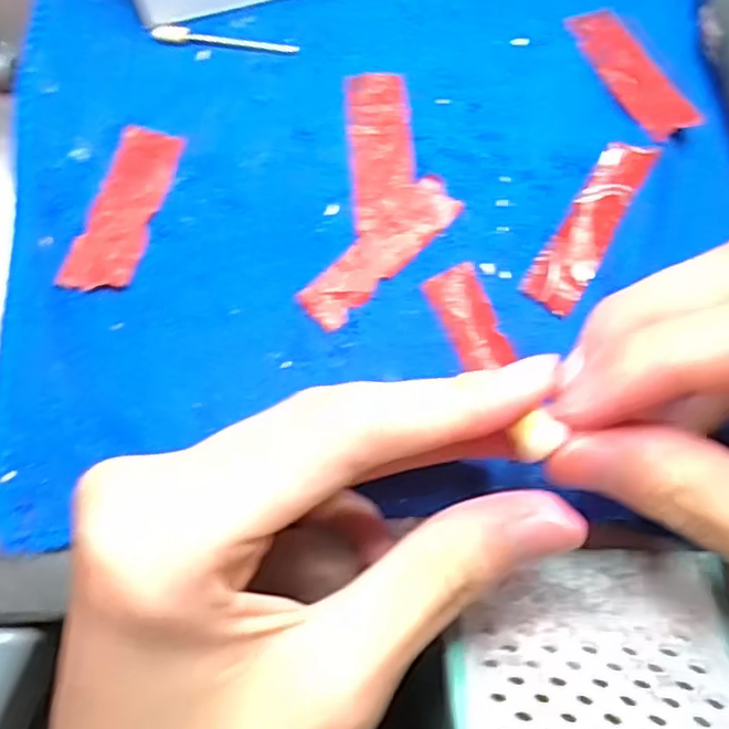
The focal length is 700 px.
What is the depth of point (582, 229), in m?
0.215
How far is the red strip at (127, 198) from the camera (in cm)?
22.1
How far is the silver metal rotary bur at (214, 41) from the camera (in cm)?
23.9
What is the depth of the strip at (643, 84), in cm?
23.0
